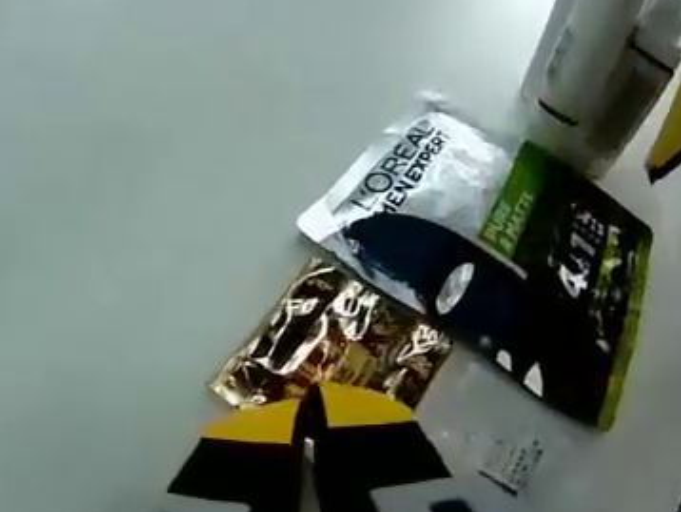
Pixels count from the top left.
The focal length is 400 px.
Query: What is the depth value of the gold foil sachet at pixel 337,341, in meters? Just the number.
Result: 0.14
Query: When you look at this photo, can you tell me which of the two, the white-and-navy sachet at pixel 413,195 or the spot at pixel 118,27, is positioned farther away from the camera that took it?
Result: spot at pixel 118,27
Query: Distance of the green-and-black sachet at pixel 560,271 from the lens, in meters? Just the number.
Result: 0.16
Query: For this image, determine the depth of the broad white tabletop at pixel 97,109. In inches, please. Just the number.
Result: 7
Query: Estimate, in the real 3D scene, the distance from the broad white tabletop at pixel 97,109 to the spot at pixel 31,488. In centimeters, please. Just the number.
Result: 19
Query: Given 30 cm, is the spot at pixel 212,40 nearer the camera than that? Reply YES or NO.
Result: YES
